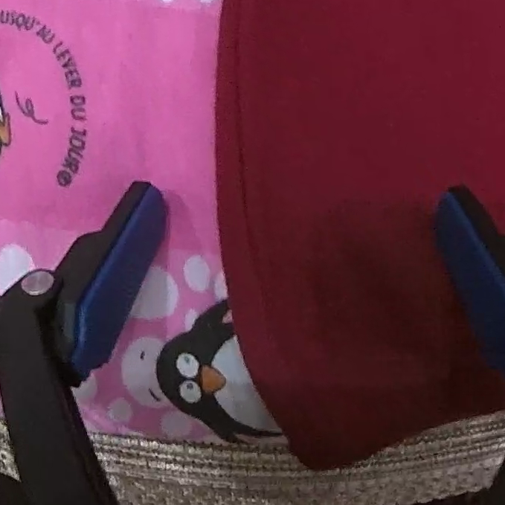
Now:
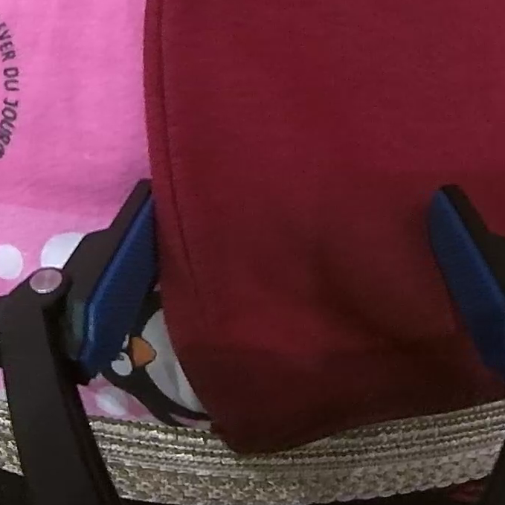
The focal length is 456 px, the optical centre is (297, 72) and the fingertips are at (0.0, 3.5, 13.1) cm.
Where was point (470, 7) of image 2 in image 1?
[502, 46]
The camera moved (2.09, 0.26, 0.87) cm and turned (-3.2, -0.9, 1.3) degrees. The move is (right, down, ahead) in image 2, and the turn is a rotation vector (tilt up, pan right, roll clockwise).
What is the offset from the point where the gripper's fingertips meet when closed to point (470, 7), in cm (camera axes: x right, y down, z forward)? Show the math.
Same point in image 1: (502, 46)
Lens distortion: too large to triangulate
Depth ≈ 15.0 cm
Right of the camera ≈ 6.0 cm
Down from the camera ≈ -2.3 cm
Offset = (right, down, depth) - fingertips = (6.0, -2.3, 15.0) - (0.0, 3.5, 13.1) = (6.0, -5.8, 1.9) cm
Between the fingers? no
